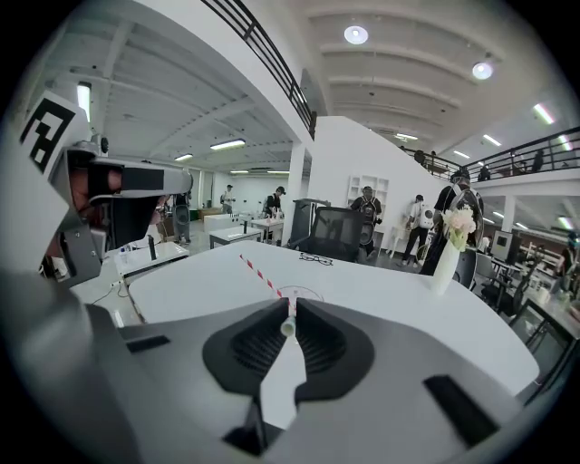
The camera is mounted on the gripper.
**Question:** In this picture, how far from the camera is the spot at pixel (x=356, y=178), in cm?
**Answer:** 337.1

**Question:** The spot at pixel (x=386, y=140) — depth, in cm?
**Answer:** 296.6

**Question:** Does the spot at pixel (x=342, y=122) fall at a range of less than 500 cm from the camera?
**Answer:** yes

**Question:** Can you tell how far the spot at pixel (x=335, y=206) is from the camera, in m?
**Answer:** 3.723

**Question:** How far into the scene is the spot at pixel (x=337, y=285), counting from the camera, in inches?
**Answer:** 16.4

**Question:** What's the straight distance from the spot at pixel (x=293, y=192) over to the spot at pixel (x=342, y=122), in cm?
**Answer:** 268.5

